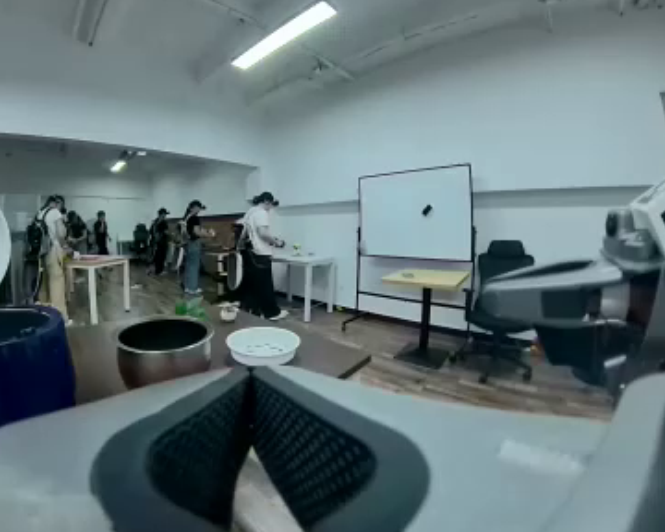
The camera sees the surface at (355, 36) at a depth of 2.46 meters.
Looking through the camera, the surface at (455, 174) is about 2.64 meters away.
In this image, the surface at (178, 207) is behind the surface at (248, 185) by roughly 0.90 meters.
The depth of the surface at (468, 156) is 2.66 meters.
The z-distance from the camera to the surface at (344, 313) is 3.77 meters.
From where the picture was taken, the surface at (318, 13) is about 1.66 meters away.
The straight-line distance between the surface at (318, 13) and the surface at (344, 313) is 3.28 meters.
The actual distance between the surface at (455, 174) and the surface at (468, 156) is close to 0.26 meters.
